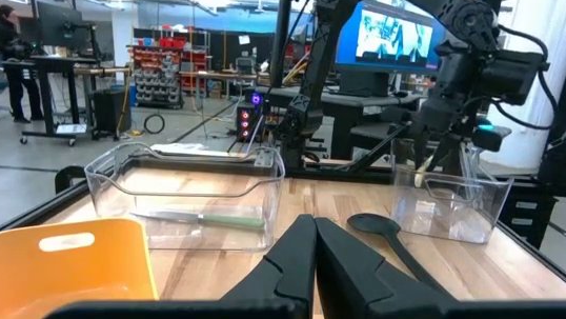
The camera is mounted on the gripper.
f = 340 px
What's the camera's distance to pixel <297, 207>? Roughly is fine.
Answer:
Estimated at 47 cm.
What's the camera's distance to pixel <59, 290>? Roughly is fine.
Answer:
Estimated at 31 cm.
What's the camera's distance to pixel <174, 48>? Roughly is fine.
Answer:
Estimated at 405 cm.
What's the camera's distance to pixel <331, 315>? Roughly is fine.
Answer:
Estimated at 8 cm.
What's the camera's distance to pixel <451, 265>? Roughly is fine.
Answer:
Estimated at 37 cm.
